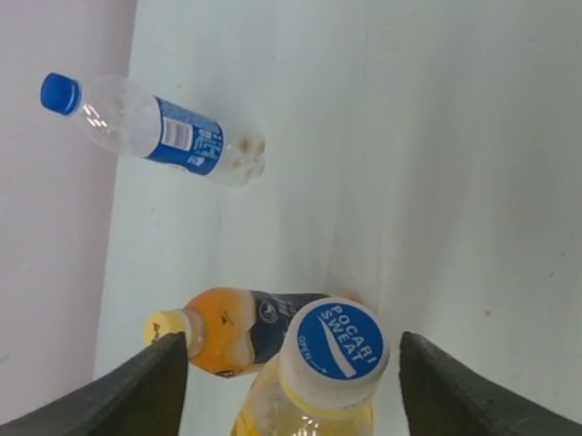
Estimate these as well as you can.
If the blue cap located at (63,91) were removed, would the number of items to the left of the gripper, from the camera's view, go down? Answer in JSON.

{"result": "yes"}

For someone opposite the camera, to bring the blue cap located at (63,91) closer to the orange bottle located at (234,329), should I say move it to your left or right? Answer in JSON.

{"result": "left"}

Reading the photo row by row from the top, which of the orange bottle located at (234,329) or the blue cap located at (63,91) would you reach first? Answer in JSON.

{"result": "the blue cap"}

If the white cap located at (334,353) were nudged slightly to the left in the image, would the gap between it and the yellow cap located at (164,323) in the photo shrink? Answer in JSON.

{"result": "yes"}

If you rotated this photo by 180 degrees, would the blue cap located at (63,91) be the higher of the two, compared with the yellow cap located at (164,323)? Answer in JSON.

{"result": "no"}

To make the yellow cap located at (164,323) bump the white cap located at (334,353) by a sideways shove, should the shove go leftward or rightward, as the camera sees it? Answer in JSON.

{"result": "rightward"}

